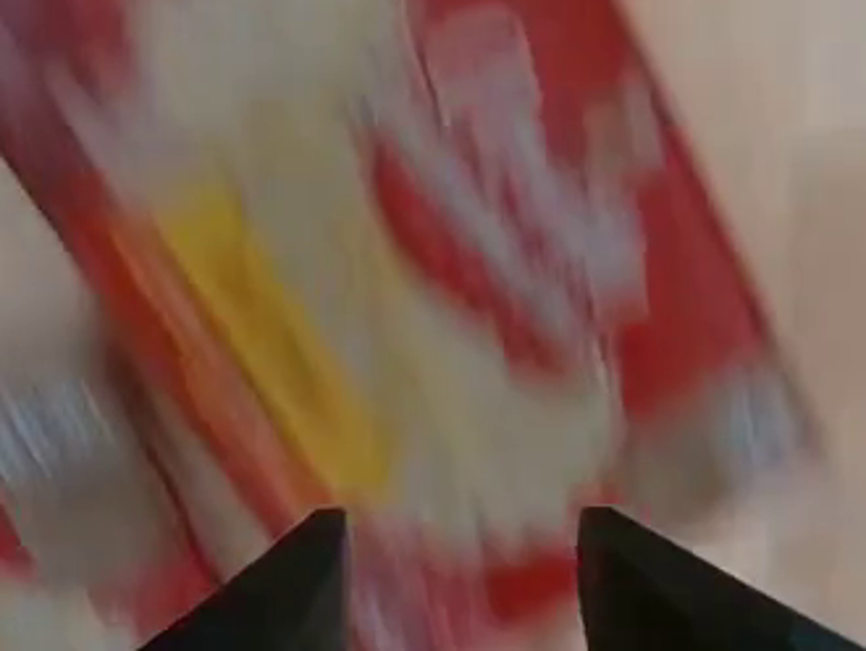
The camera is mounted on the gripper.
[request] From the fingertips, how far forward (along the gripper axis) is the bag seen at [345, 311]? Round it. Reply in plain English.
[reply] The fingertips would draw level with the bag seen at [345, 311] after a forward move of 5 centimetres.
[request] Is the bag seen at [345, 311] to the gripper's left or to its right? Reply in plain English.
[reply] Compared with the jaws, the bag seen at [345, 311] is off to the left.
